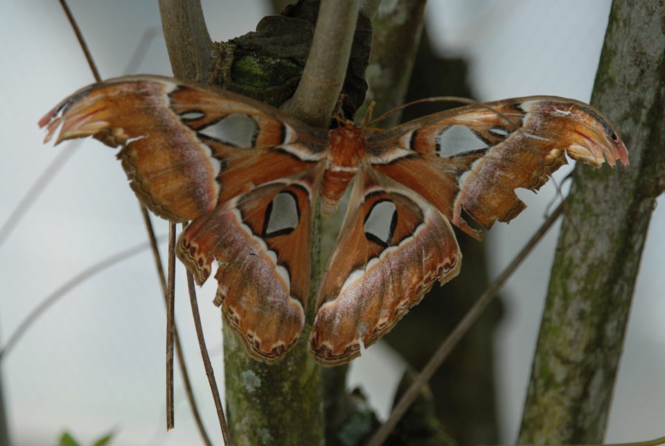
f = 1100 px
**Question:** How far does the atlas moth located at <305, 167> sit from the slender dry stem located at <170, 325>, in millimeters? Digits only.
**Answer:** 78

**Question:** Distance, the spot at <589, 260> to the spot at <636, 170>, in millimeters? Digits only.
**Answer:** 46

**Question:** I want to know how far the spot at <573, 380> is from the camera. (Unit: millimeters) Digits only.
**Answer:** 508

**Question:** Tell me how far it is between the spot at <573, 380> and the spot at <114, 138>. (Unit: millimeters) Digits only.
**Answer:** 249

